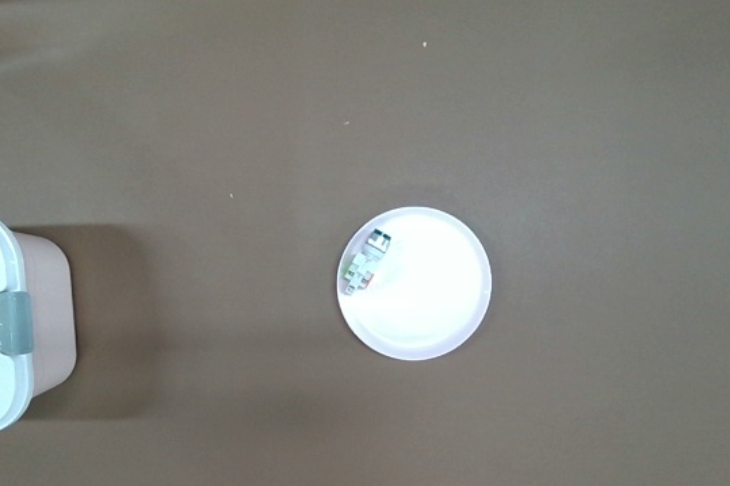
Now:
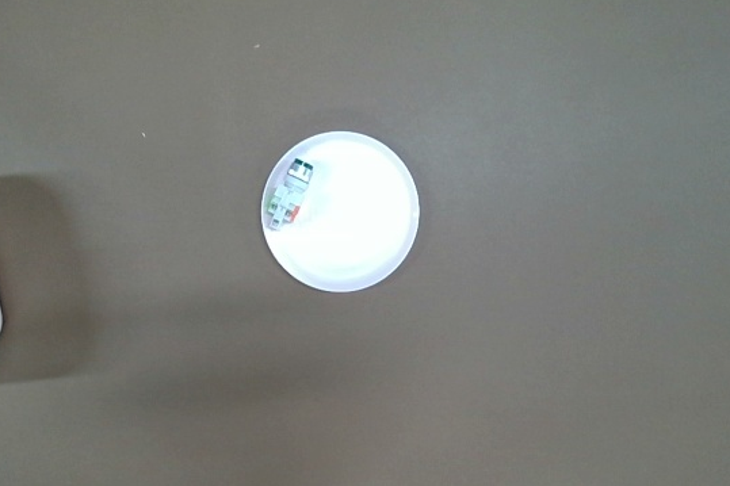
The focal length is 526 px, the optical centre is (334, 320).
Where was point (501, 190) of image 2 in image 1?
[573, 273]
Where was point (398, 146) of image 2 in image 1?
[474, 224]
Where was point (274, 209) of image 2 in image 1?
[351, 275]
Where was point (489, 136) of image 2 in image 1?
[564, 220]
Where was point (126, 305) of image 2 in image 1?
[196, 354]
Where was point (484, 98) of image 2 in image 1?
[560, 185]
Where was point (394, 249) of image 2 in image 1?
[462, 323]
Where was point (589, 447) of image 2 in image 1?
out of view
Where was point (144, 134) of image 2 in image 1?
[232, 195]
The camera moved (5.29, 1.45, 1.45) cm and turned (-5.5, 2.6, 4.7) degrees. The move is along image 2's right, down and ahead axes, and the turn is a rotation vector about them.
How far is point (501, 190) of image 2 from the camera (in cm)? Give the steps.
Match in image 1: (573, 273)
Lens distortion: small
Corrected for the turn = (573, 273) rotated by (5.5, -2.6, -4.7) degrees = (541, 204)
Disparity in x = 541 - 501 = 40 px
Pixels from centre = 541 - 334 = 207 px
Depth = (focal length * move right - pixels from centre * move ahead) / disparity = (526 * 5.29 - 207 * 1.45) / 40 = (2782.54 - 300.15) / 40 = 2482.39 / 40 = 62.1 cm
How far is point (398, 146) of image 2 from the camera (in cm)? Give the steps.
Match in image 1: (474, 224)
Lens distortion: small
Corrected for the turn = (474, 224) rotated by (5.5, -2.6, -4.7) degrees = (441, 162)
Disparity in x = 441 - 398 = 43 px
Pixels from centre = 441 - 334 = 107 px
Depth = (focal length * move right - pixels from centre * move ahead) / disparity = (526 * 5.29 - 107 * 1.45) / 43 = (2782.54 - 155.15) / 43 = 2627.39 / 43 = 61.1 cm
